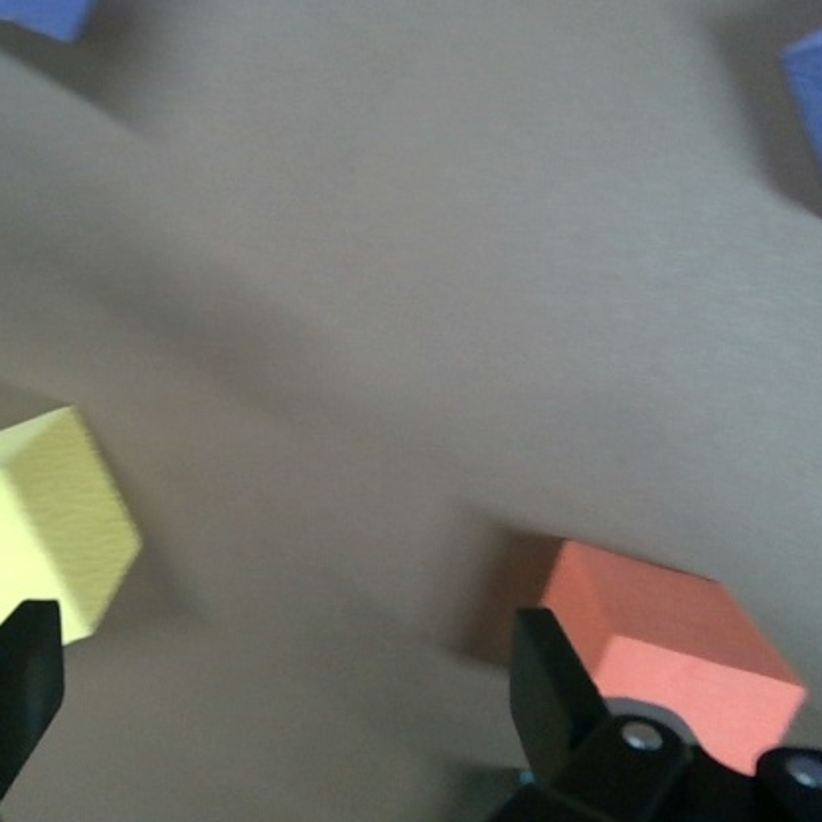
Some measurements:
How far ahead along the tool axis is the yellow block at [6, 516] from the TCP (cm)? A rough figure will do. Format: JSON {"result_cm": 6}
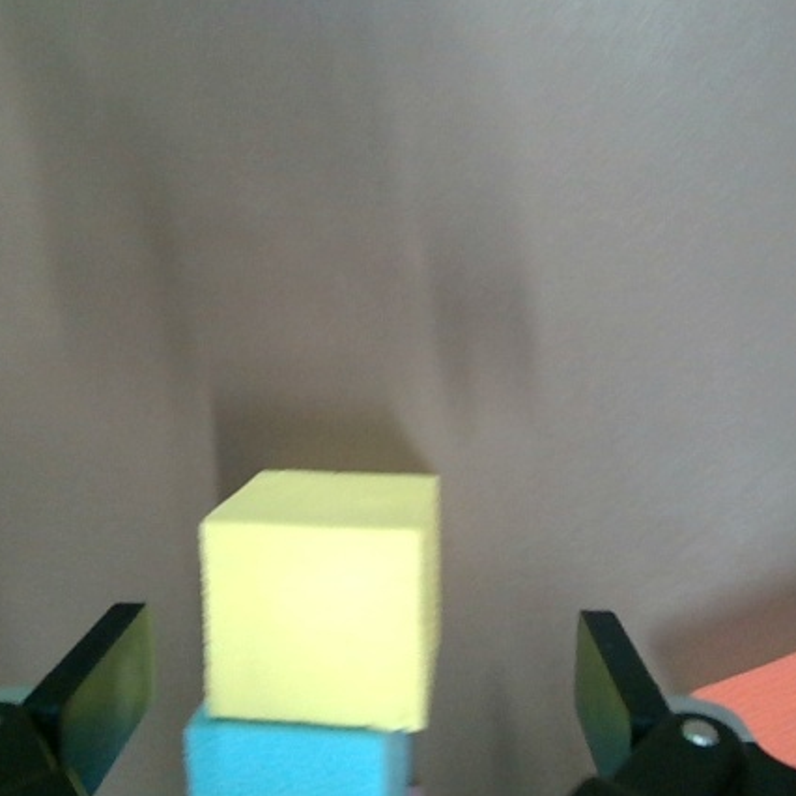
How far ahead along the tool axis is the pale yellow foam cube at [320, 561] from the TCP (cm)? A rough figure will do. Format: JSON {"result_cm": 3}
